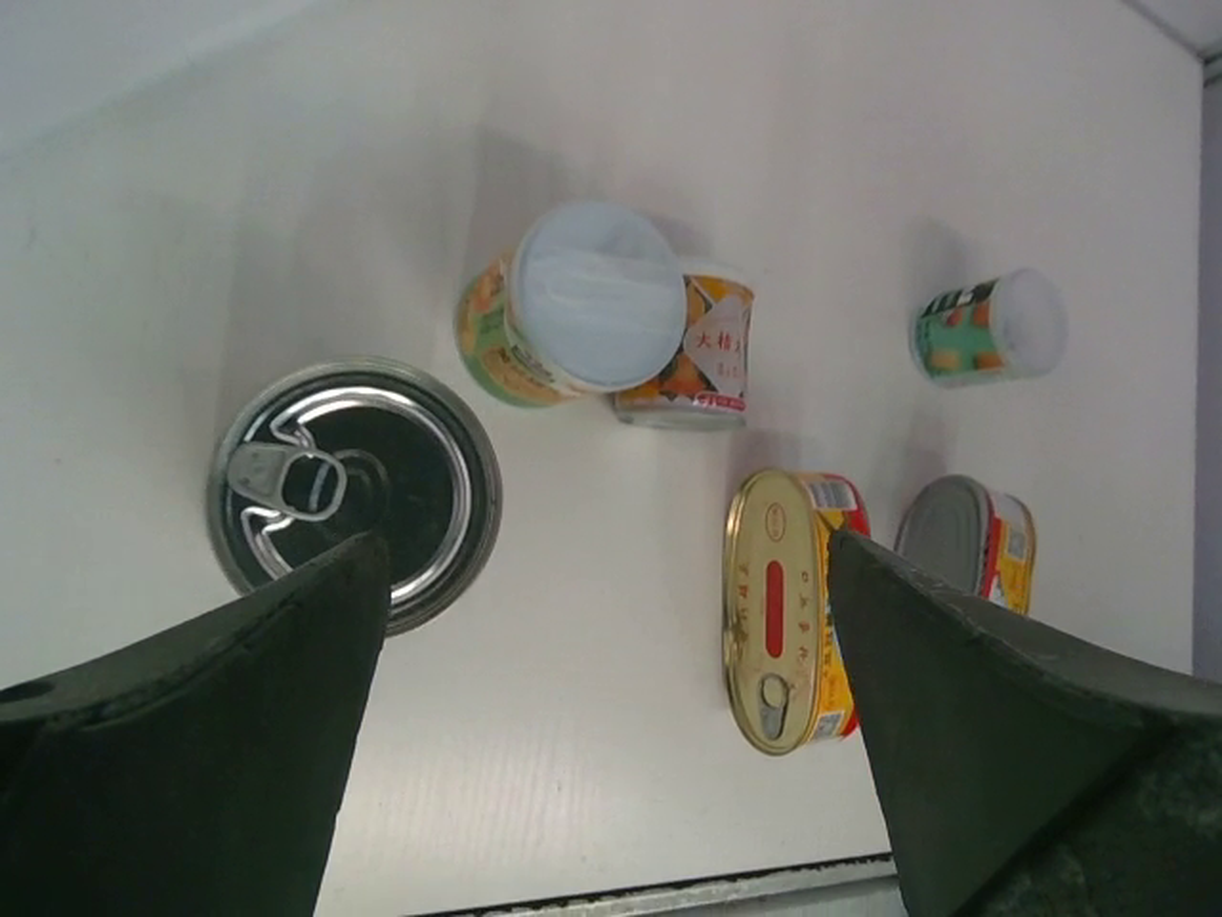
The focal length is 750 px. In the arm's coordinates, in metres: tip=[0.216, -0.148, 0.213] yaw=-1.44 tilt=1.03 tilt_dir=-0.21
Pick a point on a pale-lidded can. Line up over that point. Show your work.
Pale-lidded can: at (787, 679)
Spot straight below the gripper: (459, 537)
Gap right in the picture: about 0.184 m
Gap up in the picture: about -0.078 m
Picture right, in the arm's axes = (cos(yaw), sin(yaw)) = (cos(-1.44), sin(-1.44)) = (0.130, -0.991)
Picture up, in the arm's axes = (-sin(yaw), cos(yaw)) = (0.991, 0.130)
Move = gap right * picture right + gap up * picture up = 0.184 * (0.130, -0.991) + (-0.078) * (0.991, 0.130) = (-0.053, -0.192) m
Target = tip + move = (0.216, -0.148) + (-0.053, -0.192) = (0.163, -0.340) m
Distance to move = sqrt((-0.053)^2 + (-0.192)^2) = 0.199 m
Lined up already (within 0.02 m)? 0.199 >= 0.02, so no
